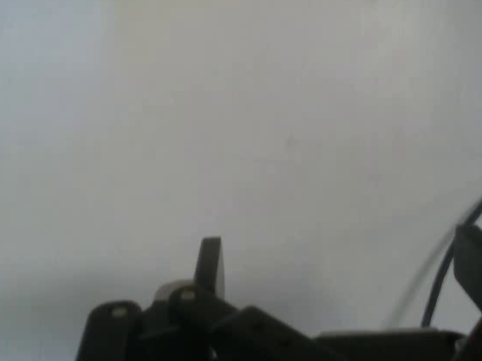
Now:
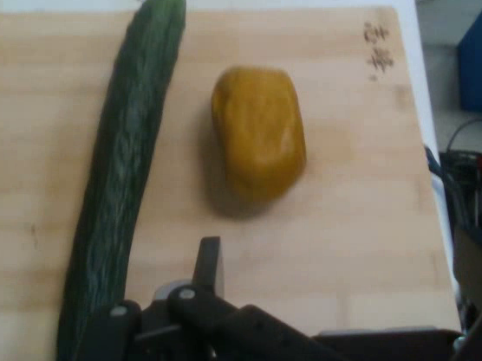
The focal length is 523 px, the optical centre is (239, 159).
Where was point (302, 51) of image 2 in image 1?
out of view
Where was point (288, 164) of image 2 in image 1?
out of view
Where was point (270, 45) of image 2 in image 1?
out of view
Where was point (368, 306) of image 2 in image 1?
out of view
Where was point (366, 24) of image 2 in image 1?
out of view
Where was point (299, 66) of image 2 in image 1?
out of view
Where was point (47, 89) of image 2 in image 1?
out of view
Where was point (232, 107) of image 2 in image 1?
out of view
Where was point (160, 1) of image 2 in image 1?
out of view
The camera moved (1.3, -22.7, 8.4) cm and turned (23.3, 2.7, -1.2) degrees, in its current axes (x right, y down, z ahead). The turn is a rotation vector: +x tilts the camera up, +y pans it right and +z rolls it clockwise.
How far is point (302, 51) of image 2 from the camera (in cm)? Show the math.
In image 1: out of view, so can't triangulate
Depth ≈ 40.7 cm
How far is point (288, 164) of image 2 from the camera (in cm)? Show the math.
In image 1: out of view, so can't triangulate
Depth ≈ 31.4 cm
